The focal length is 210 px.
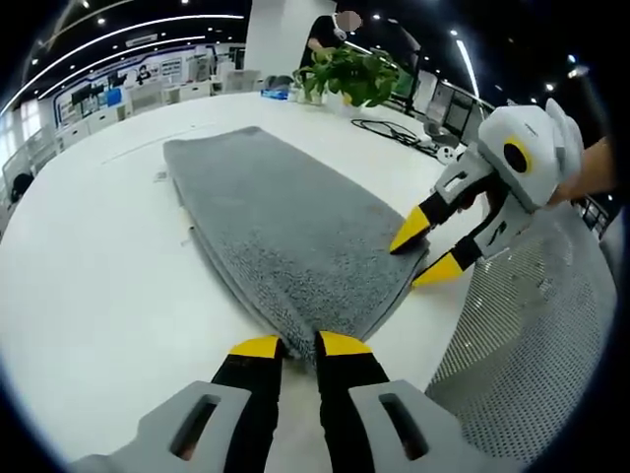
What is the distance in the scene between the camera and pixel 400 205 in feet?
0.875

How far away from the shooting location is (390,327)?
140 millimetres

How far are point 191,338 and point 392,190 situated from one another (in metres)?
0.307

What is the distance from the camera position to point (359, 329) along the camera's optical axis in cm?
12.9

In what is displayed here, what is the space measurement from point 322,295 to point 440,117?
21.415 feet

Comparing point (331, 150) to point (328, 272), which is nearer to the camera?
point (328, 272)

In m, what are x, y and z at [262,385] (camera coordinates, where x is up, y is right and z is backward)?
(-0.053, -0.017, -0.061)

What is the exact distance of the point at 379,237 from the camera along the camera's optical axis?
7.46 inches

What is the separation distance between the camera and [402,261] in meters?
0.177

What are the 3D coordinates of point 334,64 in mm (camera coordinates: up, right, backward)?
(585, 86, -514)

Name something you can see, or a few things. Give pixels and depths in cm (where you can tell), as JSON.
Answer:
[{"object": "towel", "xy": [284, 232], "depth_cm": 17.3}, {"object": "plant", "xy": [350, 74], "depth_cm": 52.0}, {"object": "white table", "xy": [89, 285]}]

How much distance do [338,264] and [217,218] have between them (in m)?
0.108

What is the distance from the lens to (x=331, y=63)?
52.2cm

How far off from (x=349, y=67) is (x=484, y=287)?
706mm

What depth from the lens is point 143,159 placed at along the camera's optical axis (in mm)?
269

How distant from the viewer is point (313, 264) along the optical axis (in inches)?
6.14

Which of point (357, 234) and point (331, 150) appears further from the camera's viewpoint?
point (331, 150)

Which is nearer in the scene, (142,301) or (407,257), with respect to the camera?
(142,301)
